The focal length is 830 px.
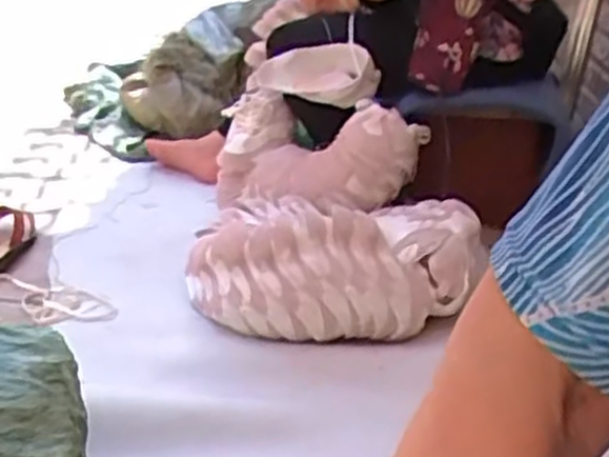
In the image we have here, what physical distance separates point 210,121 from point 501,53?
0.835 metres

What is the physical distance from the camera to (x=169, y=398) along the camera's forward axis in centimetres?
112.9

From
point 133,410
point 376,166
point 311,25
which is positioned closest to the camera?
point 133,410

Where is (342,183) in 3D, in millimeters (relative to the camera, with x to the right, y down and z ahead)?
(73, -86, 1600)

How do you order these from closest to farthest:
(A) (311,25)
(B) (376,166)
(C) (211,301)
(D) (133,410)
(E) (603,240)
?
(E) (603,240), (D) (133,410), (C) (211,301), (B) (376,166), (A) (311,25)

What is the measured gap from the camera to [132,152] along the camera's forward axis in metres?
2.168

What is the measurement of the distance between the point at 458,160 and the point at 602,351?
1400mm

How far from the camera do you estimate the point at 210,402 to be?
1.132 metres

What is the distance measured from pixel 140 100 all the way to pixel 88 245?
0.687m

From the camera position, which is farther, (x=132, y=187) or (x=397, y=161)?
(x=132, y=187)

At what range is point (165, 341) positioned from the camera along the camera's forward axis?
1.291m

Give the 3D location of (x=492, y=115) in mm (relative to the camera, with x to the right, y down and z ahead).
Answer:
(372, -224, 1655)

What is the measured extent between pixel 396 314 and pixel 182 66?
1.200 m

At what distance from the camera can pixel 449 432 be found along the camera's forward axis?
25.9 cm

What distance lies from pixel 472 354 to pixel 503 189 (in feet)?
4.794

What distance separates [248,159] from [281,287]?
1.807 ft

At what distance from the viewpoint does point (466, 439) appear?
0.257 metres

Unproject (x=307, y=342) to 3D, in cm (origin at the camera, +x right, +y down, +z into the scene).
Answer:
(0.5, 17.5, 127.2)

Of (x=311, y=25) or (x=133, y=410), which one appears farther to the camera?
(x=311, y=25)

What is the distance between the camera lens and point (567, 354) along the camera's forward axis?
26.1 cm

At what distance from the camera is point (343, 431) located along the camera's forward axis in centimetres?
109.7

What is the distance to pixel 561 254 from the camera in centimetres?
26.5

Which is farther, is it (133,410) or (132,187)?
(132,187)
